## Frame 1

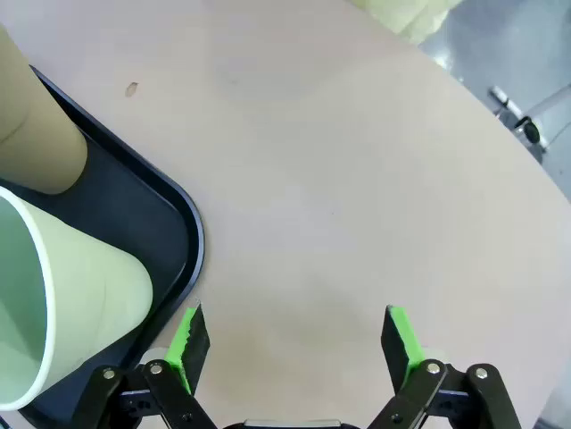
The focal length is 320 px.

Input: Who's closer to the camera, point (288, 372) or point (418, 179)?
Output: point (288, 372)
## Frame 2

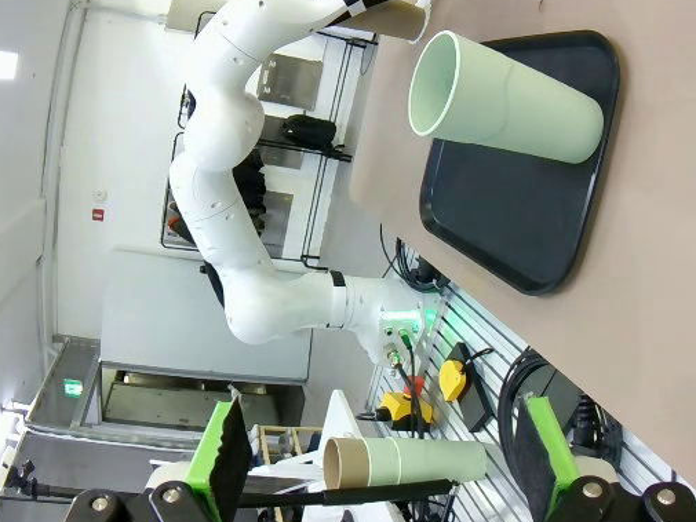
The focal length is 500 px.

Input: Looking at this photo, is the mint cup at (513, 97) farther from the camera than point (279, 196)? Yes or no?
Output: no
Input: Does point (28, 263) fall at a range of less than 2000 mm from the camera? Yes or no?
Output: no
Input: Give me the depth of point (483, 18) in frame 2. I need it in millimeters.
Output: around 622 mm
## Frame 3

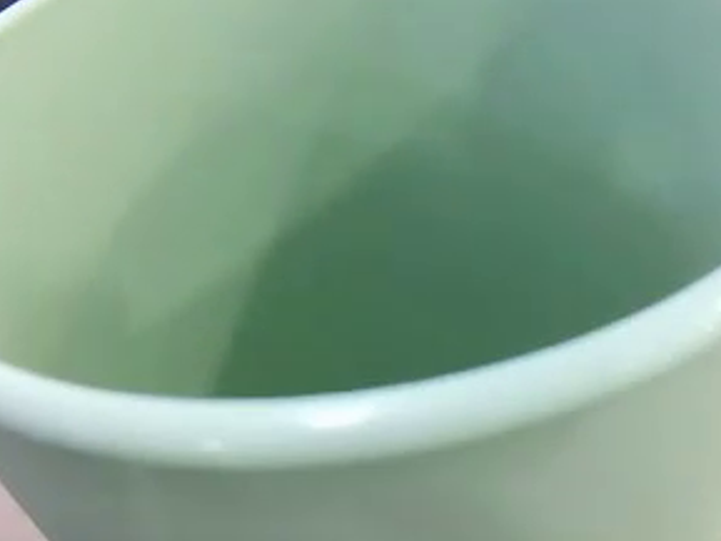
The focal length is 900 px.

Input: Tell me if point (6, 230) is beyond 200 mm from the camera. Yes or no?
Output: no
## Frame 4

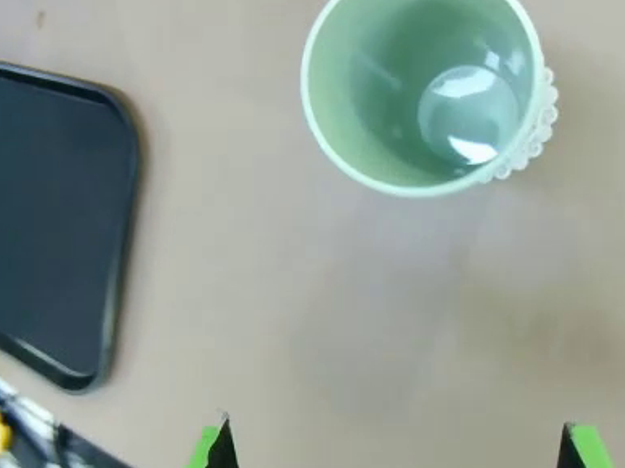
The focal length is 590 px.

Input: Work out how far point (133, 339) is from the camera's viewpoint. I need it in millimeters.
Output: around 465 mm
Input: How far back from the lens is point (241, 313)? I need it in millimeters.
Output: around 422 mm
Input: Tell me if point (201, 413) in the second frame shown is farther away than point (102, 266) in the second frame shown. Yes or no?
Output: yes
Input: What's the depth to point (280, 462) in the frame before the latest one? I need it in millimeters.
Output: around 48 mm
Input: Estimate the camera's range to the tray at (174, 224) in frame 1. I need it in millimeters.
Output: around 248 mm
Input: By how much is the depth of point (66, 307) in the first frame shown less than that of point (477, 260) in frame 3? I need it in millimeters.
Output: 37 mm
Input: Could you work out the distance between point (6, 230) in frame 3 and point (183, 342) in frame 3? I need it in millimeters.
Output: around 35 mm
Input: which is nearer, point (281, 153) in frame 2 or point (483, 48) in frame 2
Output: point (483, 48) in frame 2
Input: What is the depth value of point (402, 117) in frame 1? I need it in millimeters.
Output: around 293 mm
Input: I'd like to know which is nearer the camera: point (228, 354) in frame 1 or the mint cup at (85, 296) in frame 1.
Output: the mint cup at (85, 296) in frame 1
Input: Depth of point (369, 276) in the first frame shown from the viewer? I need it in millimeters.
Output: around 262 mm
